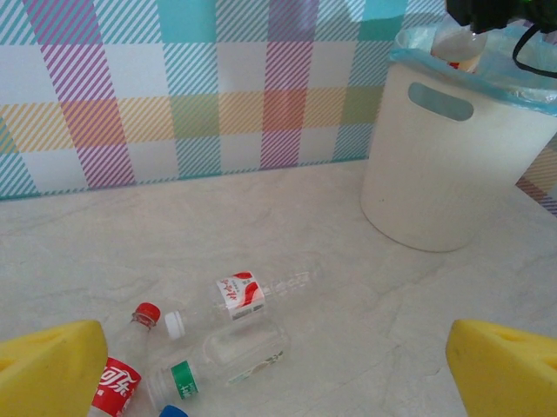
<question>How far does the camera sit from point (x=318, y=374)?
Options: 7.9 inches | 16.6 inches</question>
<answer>16.6 inches</answer>
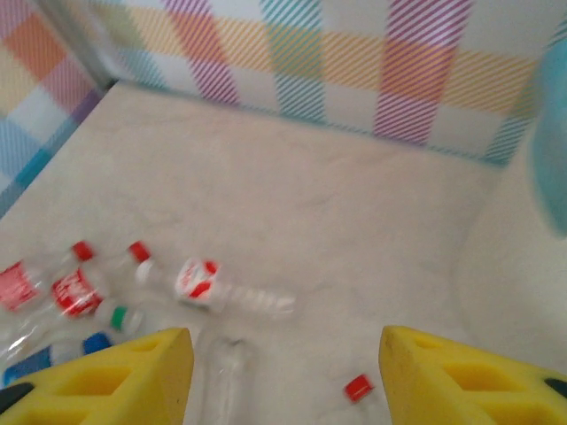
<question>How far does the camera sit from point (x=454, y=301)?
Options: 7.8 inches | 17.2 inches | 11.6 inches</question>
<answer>17.2 inches</answer>
